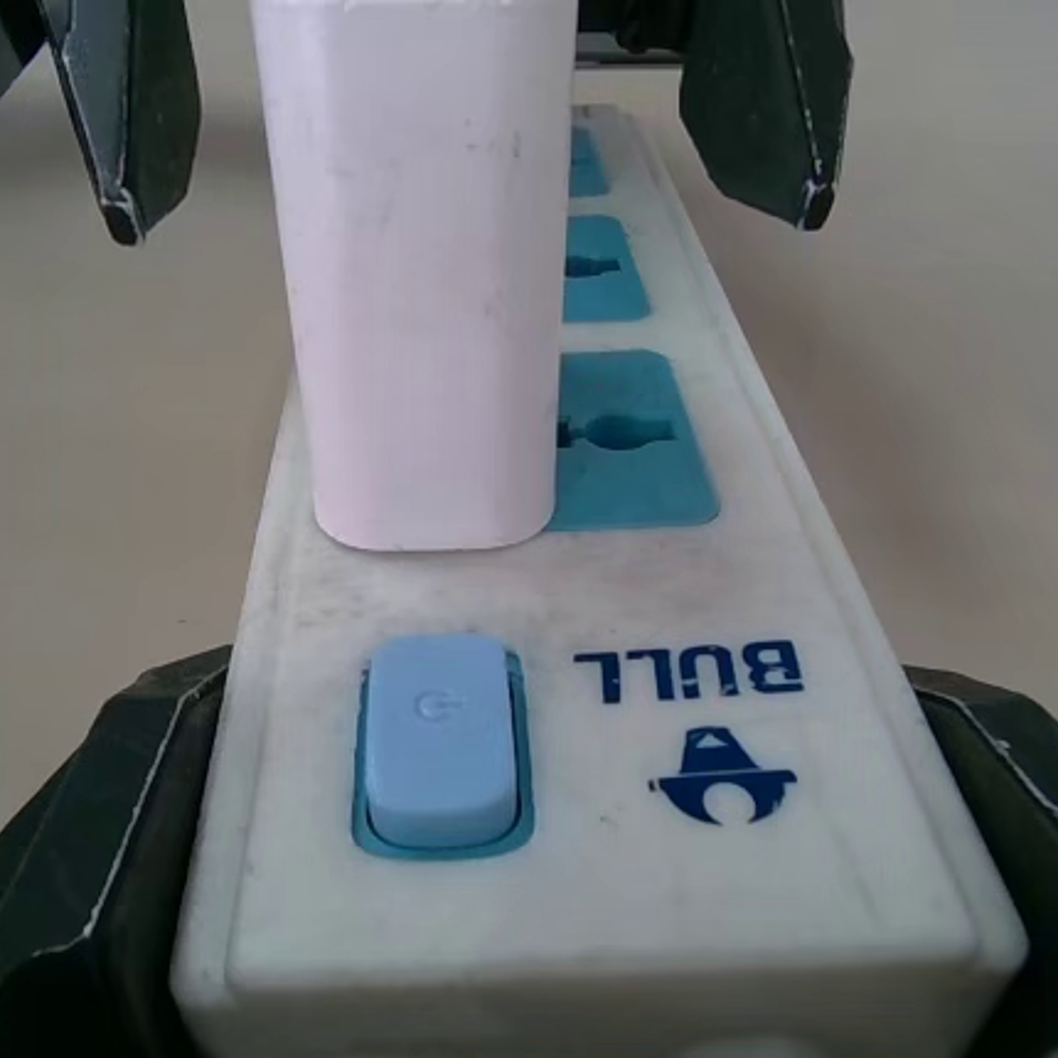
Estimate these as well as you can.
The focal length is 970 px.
Operator: To reach the pale blue switch, which way would the power strip need to slide across the image, right or left?
Robot: left
Operator: Is the width of the pale blue switch smaller than 3 cm? Answer yes or no.
Robot: yes
Operator: Moving the power strip toward the pale blue switch: up or down, as seen in the picture?
Robot: up
